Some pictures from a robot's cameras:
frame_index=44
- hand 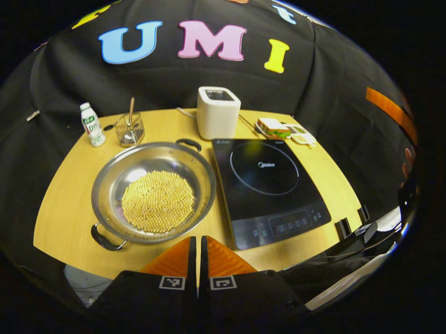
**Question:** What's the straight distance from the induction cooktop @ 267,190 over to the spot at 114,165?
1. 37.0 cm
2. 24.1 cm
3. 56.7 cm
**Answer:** 1. 37.0 cm

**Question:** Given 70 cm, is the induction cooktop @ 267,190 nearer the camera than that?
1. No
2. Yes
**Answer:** 2. Yes

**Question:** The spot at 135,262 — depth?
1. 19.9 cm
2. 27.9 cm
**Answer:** 1. 19.9 cm

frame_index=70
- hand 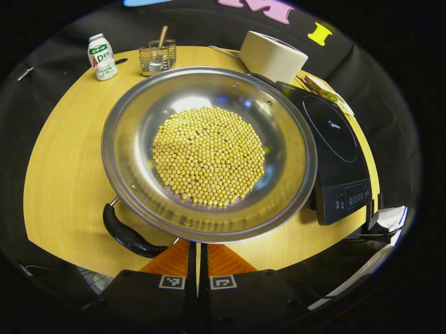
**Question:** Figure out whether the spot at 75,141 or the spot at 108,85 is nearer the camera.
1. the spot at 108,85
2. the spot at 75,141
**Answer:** 2. the spot at 75,141

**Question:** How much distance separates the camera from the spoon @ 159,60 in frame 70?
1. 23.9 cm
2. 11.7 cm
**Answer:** 1. 23.9 cm

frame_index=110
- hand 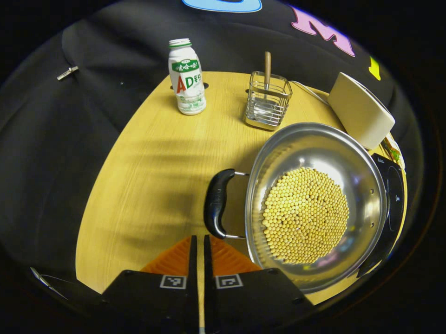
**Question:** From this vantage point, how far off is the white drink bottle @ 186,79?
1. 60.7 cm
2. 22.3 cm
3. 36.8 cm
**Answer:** 2. 22.3 cm

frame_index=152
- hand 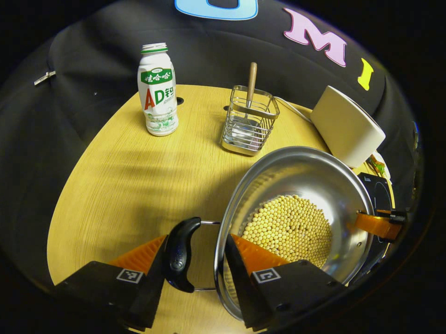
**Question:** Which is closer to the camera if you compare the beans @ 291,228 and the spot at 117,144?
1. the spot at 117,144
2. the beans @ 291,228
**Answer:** 2. the beans @ 291,228

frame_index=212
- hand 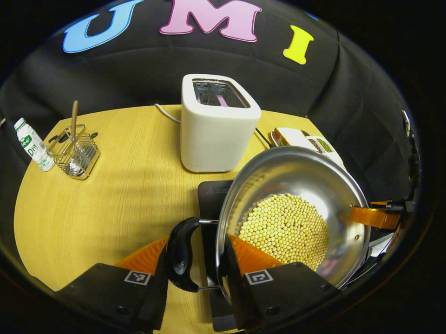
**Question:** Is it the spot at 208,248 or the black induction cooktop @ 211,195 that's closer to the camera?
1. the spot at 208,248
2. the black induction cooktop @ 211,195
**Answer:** 1. the spot at 208,248

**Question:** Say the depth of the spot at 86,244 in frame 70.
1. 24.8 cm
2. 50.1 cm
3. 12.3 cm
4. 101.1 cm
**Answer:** 3. 12.3 cm

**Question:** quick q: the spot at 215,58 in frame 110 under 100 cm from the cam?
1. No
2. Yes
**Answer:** 2. Yes

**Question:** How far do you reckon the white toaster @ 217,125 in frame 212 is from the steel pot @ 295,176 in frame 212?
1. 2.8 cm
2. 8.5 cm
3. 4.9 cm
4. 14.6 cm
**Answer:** 4. 14.6 cm

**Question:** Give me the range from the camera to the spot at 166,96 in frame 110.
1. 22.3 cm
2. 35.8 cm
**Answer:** 2. 35.8 cm

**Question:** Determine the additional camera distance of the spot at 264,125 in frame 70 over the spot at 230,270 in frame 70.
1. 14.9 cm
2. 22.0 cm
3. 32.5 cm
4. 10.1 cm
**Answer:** 1. 14.9 cm

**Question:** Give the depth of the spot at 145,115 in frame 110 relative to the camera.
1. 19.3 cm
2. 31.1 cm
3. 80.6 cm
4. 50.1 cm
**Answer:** 2. 31.1 cm

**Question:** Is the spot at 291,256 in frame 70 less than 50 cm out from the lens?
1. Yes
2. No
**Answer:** 1. Yes

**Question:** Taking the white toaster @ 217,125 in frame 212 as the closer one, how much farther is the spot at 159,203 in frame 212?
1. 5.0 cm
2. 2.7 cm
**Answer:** 1. 5.0 cm

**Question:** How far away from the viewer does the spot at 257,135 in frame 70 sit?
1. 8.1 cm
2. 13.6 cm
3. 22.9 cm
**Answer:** 3. 22.9 cm

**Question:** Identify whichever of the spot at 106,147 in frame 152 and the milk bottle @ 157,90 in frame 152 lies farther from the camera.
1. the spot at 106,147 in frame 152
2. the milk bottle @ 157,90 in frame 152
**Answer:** 1. the spot at 106,147 in frame 152

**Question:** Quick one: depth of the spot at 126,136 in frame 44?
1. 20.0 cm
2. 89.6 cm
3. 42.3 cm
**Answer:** 3. 42.3 cm

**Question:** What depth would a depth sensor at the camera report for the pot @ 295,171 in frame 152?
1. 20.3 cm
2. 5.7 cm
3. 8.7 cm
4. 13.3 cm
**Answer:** 1. 20.3 cm

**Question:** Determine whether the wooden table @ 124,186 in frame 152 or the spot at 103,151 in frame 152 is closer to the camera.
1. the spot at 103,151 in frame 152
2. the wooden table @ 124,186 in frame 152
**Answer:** 2. the wooden table @ 124,186 in frame 152

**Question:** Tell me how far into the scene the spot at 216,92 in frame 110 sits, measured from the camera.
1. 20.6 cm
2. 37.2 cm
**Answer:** 2. 37.2 cm

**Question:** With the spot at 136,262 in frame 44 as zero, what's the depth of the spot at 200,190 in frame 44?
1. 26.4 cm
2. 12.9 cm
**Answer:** 2. 12.9 cm

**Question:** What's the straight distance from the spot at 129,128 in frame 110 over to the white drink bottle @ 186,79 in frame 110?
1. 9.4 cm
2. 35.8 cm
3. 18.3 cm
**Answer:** 3. 18.3 cm

